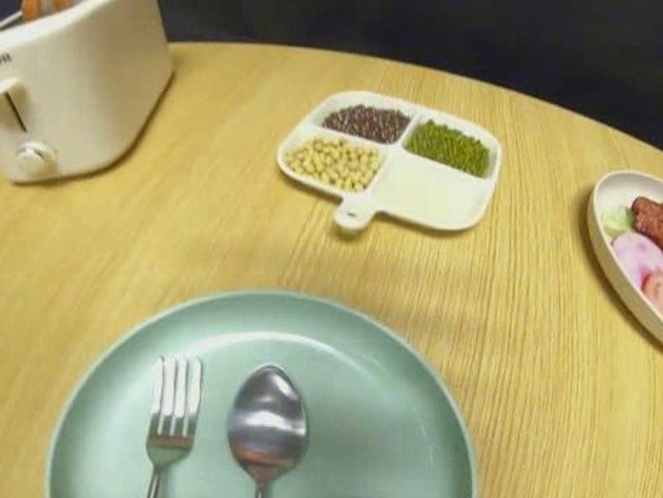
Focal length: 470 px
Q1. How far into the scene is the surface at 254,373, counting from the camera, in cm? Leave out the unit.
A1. 24

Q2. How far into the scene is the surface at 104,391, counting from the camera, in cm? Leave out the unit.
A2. 21

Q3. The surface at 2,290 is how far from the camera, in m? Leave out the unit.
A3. 0.29

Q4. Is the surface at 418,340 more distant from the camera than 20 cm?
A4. yes

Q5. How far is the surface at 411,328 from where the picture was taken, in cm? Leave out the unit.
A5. 27

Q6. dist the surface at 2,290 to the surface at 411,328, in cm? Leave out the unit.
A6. 29

